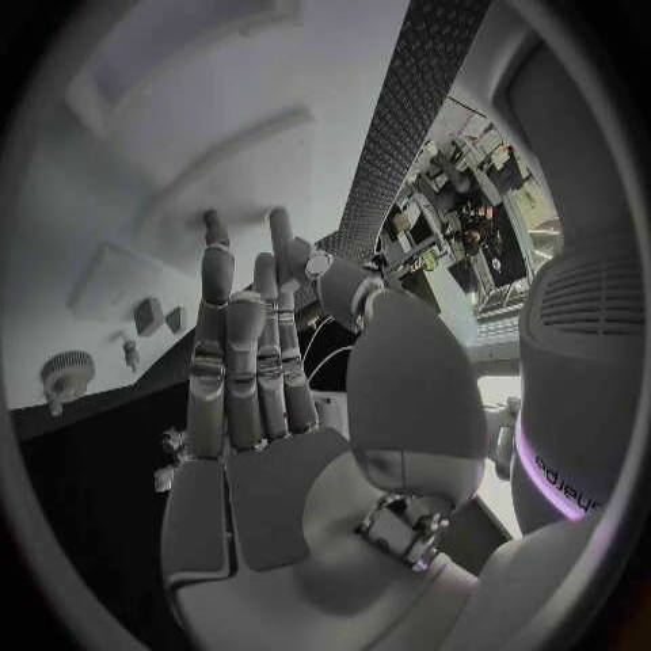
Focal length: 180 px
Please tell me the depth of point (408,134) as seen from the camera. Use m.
The camera is 0.129 m from point (408,134).
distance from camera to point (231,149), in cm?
6.8 cm or so.
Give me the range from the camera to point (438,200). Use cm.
About 176.6 cm.
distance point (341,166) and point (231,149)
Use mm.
They're about 92 mm apart.
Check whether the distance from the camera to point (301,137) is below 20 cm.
yes
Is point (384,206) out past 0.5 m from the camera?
no
